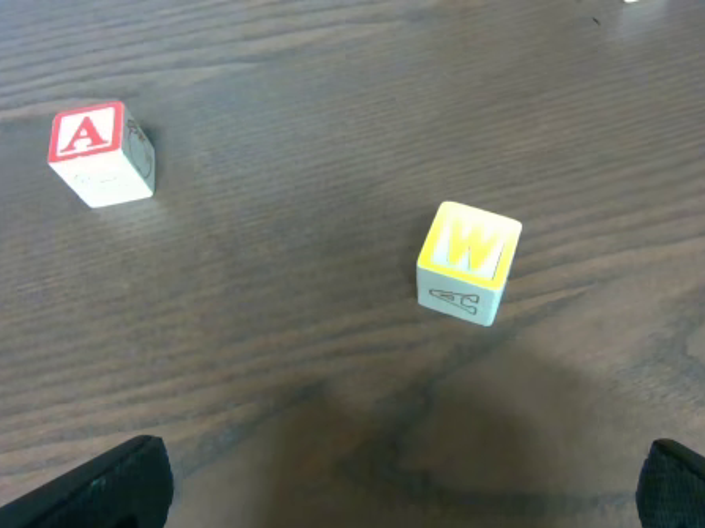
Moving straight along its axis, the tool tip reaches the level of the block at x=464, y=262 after 9 centimetres.
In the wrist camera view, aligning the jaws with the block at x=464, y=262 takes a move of 2 centimetres to the right and 0 centimetres up.
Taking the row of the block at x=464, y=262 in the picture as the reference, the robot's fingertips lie below it.
